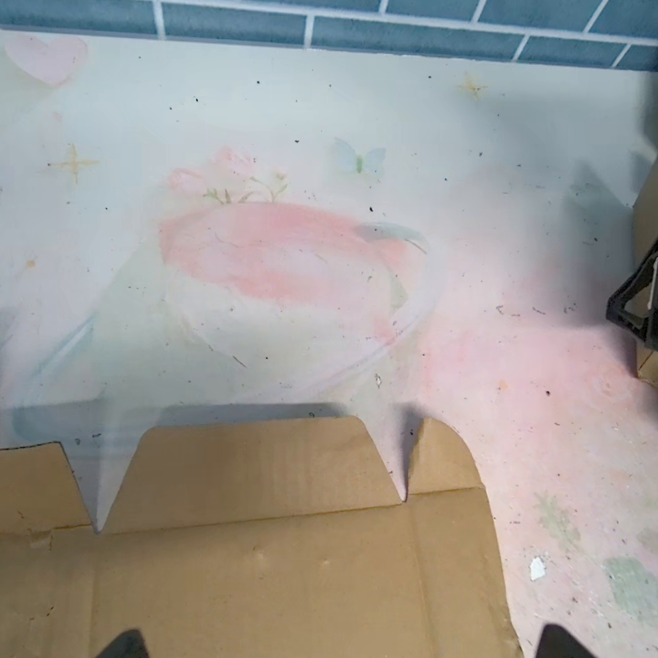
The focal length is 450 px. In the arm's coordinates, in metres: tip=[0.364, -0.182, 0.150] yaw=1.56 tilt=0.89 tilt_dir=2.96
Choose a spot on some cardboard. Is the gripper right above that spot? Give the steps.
Cardboard: pixel (312, 599)
Going straight down, the gripper lands at: (271, 618)
Offset right in the image ≈ 0.021 m
Offset up in the image ≈ 0.008 m
Image right, in the arm's axes = (cos(yaw), sin(yaw)) = (cos(1.56), sin(1.56)) = (0.011, 1.000)
Image up, in the arm's axes = (-sin(yaw), cos(yaw)) = (-1.000, 0.011)
Move = offset right · image right + offset up · image up = 0.021 · (0.011, 1.000) + 0.008 · (-1.000, 0.011) = (-0.008, 0.021) m
Target = tip + move = (0.364, -0.182) + (-0.008, 0.021) = (0.356, -0.161) m
Distance to move = √((-0.008)² + 0.021²) = 0.022 m
Lined up (within 0.02 m)? 0.022 ≥ 0.02, so no
